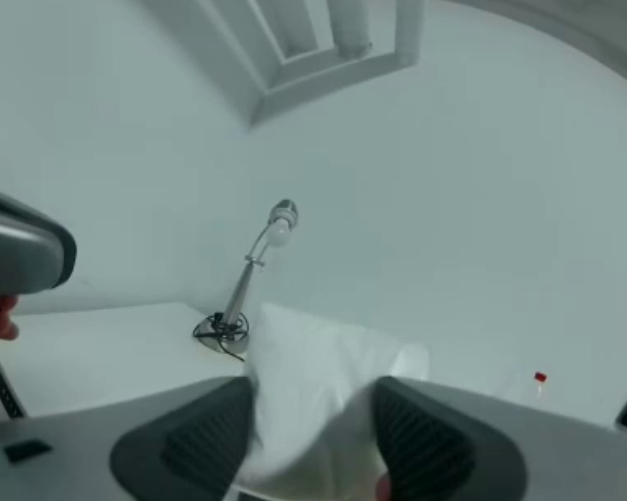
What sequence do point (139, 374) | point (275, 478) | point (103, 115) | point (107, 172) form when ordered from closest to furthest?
point (275, 478) < point (139, 374) < point (103, 115) < point (107, 172)

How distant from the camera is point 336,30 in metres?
0.72

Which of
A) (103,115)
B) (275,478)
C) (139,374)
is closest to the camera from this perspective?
(275,478)

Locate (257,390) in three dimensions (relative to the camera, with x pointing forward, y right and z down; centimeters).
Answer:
(10.7, -2.7, 6.7)

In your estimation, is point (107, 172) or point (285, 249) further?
point (285, 249)

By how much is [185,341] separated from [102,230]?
35.0 cm

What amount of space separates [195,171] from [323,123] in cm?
46.1

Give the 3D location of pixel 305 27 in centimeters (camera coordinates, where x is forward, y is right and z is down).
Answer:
(77.2, -2.7, -87.0)

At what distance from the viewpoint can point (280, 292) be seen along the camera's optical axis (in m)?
0.77

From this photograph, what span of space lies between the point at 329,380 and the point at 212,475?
6.5 cm

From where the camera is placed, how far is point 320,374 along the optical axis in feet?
0.36

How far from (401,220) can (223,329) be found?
59.5 centimetres

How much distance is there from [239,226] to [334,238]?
335 mm

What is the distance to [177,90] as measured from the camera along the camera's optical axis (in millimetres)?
560

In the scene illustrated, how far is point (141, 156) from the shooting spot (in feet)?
1.77

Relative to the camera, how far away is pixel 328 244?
755 millimetres

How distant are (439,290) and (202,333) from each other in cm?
66.4

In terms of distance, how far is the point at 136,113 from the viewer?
1.588ft

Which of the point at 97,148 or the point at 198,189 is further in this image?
the point at 198,189

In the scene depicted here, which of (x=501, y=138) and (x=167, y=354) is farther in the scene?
(x=501, y=138)

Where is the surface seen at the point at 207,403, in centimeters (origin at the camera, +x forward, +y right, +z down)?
(7.7, -3.9, 5.6)

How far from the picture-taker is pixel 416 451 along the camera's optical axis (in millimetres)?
72

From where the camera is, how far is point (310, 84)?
33.49 inches
